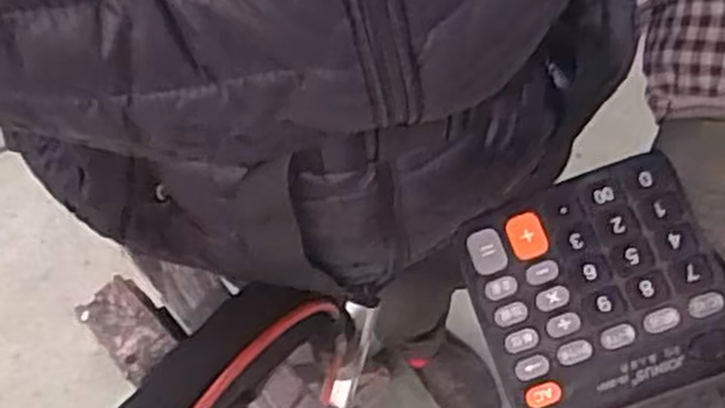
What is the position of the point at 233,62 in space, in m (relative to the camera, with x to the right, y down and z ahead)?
(-0.039, -0.043, 0.253)

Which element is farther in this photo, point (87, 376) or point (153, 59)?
point (87, 376)

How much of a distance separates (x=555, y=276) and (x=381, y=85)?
17.5 centimetres

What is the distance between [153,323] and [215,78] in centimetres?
33.5

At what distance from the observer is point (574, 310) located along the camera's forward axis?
39.7 cm

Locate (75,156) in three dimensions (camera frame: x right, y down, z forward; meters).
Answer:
(-0.167, -0.028, 0.481)

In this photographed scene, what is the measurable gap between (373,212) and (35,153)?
0.211 meters

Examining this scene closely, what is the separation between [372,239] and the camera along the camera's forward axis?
1.635ft

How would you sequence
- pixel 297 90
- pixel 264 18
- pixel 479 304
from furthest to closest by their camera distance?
pixel 479 304 > pixel 297 90 > pixel 264 18

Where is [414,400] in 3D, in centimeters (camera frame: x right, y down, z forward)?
(8.3, 31.2, 129.8)

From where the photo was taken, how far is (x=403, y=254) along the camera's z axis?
529mm

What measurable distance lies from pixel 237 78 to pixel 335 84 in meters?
0.032

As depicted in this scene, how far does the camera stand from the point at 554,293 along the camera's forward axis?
1.317 feet

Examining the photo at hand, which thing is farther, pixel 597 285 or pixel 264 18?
pixel 597 285

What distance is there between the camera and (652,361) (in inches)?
15.03

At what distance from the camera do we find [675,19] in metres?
0.395

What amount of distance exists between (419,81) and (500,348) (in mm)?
173

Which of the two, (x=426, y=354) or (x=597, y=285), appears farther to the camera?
(x=426, y=354)

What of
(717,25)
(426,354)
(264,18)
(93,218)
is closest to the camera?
(264,18)

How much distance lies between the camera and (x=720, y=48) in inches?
14.72

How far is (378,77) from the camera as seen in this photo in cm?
26.9

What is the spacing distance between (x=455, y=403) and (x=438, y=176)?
2.695ft

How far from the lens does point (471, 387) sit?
1257 mm
